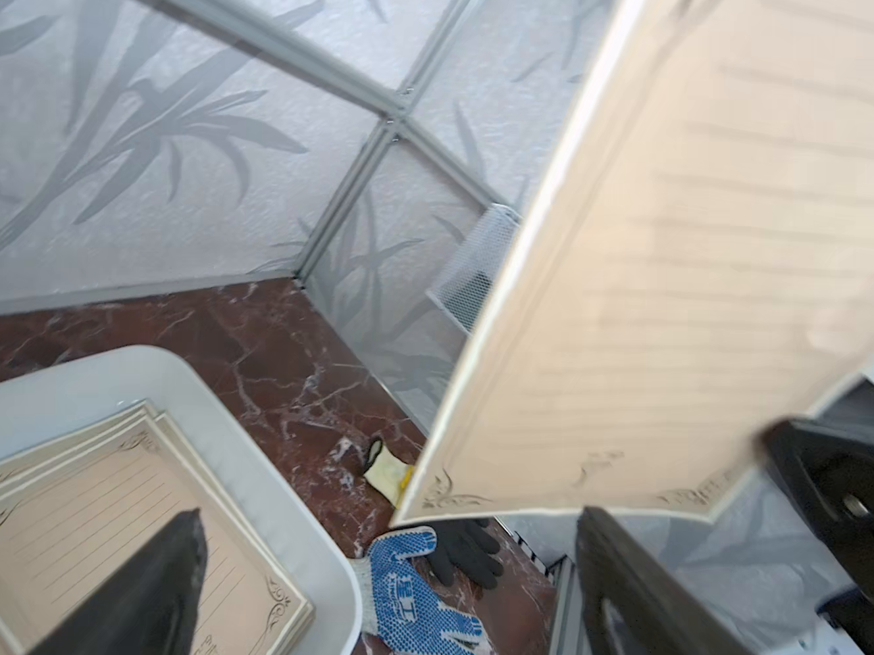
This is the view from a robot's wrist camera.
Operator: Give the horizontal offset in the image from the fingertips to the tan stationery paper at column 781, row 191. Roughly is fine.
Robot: Close to 12 centimeters right.
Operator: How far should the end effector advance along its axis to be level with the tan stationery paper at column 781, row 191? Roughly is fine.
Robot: Something like 7 centimeters.
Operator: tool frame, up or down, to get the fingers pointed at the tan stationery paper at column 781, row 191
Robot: You'd move up.
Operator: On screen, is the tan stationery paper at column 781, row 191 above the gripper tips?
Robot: Yes.
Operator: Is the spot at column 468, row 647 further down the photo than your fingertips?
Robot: Yes.
